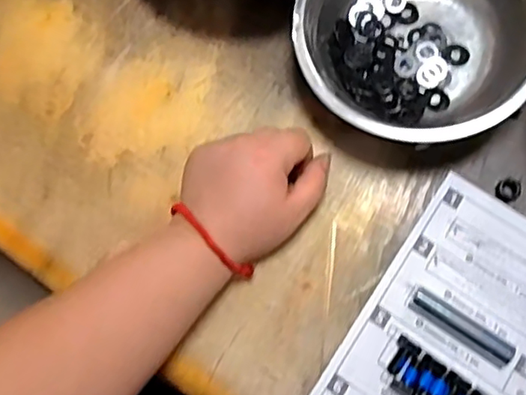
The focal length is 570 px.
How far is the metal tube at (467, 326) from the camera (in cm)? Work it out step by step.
Endpoints: (412, 295), (511, 360)
Actual size ≈ 8.3 cm
Size in pixels = √((511 − 412)² + (360 − 295)²) = 118 px
Distance = focal length × actual size ÷ size in pixels = 570 × 8.3 ÷ 118 = 40.1 cm
